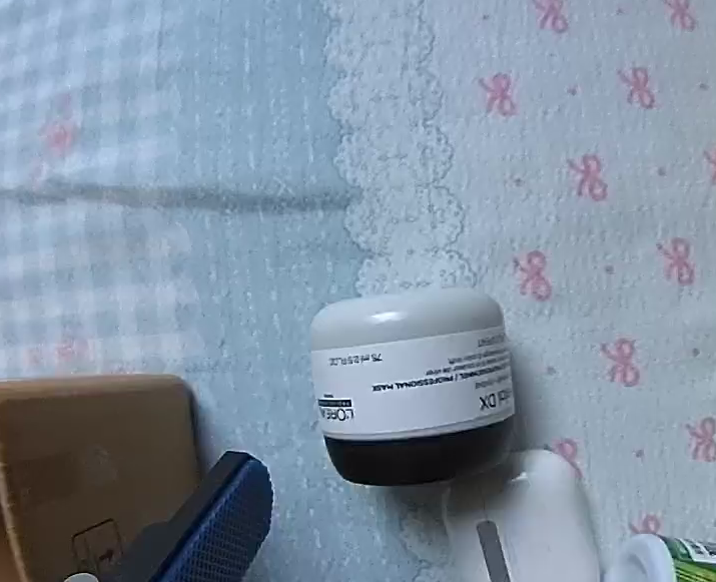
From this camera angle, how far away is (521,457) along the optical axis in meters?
0.175

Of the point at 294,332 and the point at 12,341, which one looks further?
the point at 12,341

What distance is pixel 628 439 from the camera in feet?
0.574

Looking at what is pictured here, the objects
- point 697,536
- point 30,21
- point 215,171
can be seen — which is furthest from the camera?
point 30,21

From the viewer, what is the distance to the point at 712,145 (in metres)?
0.175

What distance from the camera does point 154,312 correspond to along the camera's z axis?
0.688ft

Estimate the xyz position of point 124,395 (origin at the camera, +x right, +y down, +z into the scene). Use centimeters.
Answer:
(-6.8, 2.8, 16.5)

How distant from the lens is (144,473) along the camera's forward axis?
0.541 ft

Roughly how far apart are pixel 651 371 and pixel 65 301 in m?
0.210

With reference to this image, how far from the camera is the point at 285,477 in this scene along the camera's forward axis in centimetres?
19.7

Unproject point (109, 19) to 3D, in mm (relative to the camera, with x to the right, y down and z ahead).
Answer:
(-111, -109, 226)

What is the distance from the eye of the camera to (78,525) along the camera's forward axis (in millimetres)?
130

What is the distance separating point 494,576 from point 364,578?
0.046 meters

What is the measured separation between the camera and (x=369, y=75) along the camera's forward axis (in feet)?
0.655

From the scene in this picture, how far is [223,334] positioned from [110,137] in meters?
0.089

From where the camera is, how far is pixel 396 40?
19.9 centimetres

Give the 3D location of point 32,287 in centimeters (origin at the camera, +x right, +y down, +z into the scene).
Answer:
(-13.2, -0.1, 22.2)

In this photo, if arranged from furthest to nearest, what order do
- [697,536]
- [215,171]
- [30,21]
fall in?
[30,21] > [215,171] > [697,536]

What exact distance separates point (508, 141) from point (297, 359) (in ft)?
0.318

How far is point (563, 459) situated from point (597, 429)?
0.016 meters

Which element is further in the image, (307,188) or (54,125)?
(54,125)

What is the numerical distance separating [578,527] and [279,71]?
180mm

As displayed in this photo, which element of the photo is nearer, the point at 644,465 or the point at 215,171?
the point at 644,465
